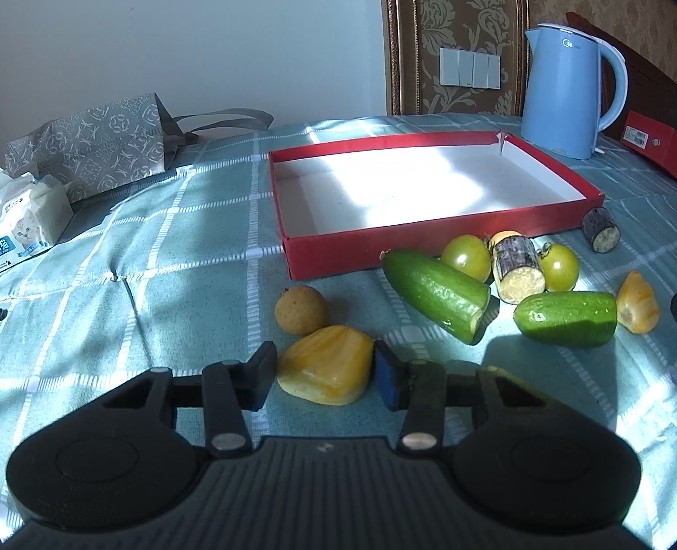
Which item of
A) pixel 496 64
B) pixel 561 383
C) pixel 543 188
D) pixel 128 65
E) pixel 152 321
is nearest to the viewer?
pixel 561 383

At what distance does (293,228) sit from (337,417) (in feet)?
0.541

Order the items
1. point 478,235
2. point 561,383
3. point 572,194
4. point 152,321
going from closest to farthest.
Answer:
point 561,383
point 152,321
point 478,235
point 572,194

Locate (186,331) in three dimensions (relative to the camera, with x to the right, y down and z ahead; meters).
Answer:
(-0.096, 0.036, 0.189)

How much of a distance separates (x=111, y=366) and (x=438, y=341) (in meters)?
0.201

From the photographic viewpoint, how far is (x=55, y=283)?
0.227 m

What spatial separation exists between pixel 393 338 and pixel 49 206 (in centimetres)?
41.2

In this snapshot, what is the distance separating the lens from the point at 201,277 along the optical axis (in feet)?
0.741

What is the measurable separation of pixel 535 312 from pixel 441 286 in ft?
0.191

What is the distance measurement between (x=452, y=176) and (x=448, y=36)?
1.575 feet

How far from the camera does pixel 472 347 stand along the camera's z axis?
6.73 inches

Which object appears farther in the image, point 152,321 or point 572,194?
point 572,194

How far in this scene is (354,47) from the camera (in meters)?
0.586

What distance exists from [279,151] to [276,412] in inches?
10.88

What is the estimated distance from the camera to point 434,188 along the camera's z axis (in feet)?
1.022

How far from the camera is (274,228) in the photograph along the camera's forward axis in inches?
10.74

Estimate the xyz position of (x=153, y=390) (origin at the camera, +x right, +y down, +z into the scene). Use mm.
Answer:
(-51, 33, 76)

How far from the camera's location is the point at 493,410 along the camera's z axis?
6.9cm

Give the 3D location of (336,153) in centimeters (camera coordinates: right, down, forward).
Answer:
(-0.1, -13.7, 35.1)

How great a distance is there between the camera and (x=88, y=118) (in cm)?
30.9

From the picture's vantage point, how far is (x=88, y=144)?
33.2 cm

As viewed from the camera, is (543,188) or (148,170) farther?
(148,170)

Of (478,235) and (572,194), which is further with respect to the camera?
(572,194)
